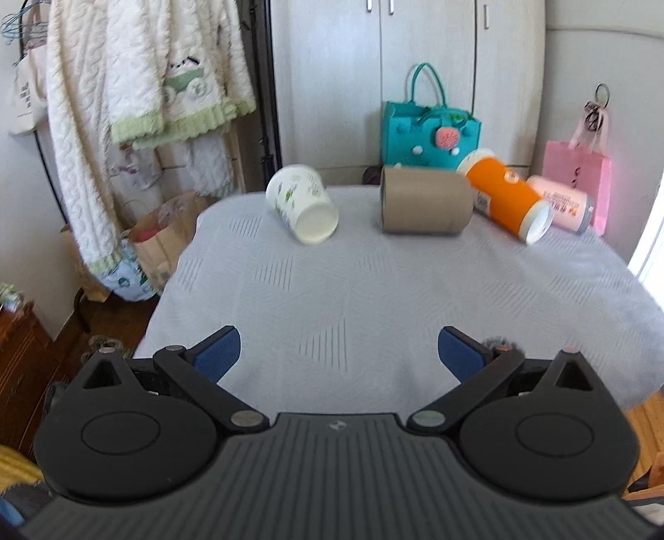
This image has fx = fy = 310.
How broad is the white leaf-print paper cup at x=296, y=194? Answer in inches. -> That'd be about 2.3 in.
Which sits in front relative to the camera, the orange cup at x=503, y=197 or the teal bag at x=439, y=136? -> The orange cup is closer.
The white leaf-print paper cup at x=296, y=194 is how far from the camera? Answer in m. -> About 0.337 m.
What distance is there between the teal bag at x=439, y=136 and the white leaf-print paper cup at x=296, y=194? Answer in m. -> They're about 0.640 m apart.
